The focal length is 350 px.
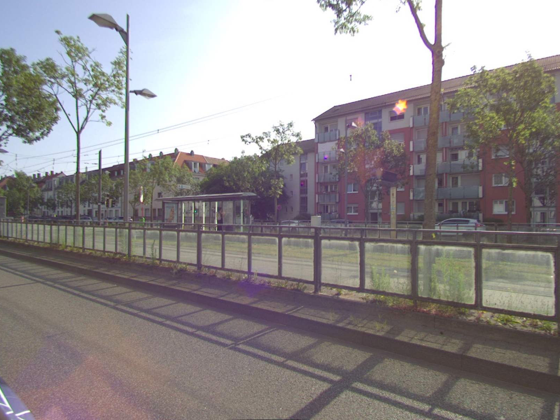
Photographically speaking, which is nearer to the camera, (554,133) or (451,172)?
(554,133)

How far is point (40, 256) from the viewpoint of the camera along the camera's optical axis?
37.2 ft

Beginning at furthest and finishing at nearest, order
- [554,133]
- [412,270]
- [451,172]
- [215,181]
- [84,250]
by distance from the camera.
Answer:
[215,181]
[451,172]
[554,133]
[84,250]
[412,270]

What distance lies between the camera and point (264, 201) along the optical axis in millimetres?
52471

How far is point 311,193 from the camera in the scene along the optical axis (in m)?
54.0

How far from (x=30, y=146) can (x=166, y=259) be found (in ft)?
60.3

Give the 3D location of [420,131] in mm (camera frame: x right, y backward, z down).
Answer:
(15877, -39789, -8578)

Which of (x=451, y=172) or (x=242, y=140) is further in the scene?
(x=451, y=172)

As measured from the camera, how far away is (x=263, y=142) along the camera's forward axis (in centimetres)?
2140

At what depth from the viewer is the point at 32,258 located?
443 inches

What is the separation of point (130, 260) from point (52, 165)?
3152cm

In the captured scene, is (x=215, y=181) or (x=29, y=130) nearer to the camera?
(x=29, y=130)

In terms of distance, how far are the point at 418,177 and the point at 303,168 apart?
70.6ft

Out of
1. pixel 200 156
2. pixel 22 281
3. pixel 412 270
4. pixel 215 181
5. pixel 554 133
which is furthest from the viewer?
pixel 200 156

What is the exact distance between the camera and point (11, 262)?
11173 mm

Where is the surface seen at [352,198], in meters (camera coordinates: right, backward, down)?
(9.06, -43.56, -1.33)

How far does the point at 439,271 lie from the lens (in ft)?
30.5

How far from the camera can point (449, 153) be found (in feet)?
124

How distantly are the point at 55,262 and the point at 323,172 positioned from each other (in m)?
40.3

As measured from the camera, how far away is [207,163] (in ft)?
243

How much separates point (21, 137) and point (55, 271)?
14.7 metres

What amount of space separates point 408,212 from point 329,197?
10.3m

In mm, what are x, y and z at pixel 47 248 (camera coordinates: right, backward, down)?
(-8281, -12223, 1318)
